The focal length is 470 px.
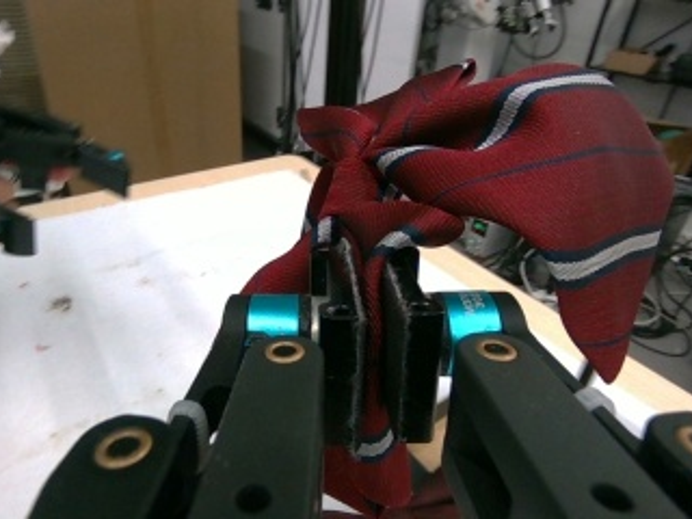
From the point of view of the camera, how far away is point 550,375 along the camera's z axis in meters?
0.068

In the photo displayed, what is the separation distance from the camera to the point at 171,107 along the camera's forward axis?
1829 millimetres

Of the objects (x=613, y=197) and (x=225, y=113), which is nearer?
(x=613, y=197)

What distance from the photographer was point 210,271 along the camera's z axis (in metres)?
0.458

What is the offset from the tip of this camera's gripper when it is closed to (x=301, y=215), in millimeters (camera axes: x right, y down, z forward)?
(-56, -63, 460)

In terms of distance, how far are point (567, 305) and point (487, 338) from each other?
0.030 m

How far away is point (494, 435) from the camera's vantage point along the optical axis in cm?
6.3

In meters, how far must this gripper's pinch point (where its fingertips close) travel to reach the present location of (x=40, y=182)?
0.278

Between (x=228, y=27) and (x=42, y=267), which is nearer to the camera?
(x=42, y=267)

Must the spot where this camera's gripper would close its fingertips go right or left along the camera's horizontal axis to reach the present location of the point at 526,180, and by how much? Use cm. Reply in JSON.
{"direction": "right", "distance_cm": 3.4}

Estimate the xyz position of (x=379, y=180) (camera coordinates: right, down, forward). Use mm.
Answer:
(8, -19, 113)

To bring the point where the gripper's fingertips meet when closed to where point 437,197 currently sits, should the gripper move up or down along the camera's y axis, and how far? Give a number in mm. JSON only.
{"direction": "up", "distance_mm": 21}

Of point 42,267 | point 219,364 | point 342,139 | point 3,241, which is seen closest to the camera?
point 219,364

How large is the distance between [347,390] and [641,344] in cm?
160.5

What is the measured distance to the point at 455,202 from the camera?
0.096 meters

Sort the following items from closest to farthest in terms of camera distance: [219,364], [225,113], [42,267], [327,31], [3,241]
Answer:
[219,364]
[3,241]
[42,267]
[327,31]
[225,113]

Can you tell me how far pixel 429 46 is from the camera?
299.7 cm

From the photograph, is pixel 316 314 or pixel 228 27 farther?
pixel 228 27

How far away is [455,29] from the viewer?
2.901 m

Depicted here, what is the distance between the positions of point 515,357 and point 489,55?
327.9 cm

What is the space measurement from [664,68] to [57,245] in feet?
9.967

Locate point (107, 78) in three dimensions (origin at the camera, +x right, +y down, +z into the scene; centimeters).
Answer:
(-87.0, -65.8, 163.8)

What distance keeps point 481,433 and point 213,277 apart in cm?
41.0

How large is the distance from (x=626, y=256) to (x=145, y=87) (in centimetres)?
194.8

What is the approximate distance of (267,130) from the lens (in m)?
2.401

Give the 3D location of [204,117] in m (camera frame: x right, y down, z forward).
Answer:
(-0.596, -0.596, 1.929)

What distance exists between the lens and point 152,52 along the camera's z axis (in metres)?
1.694
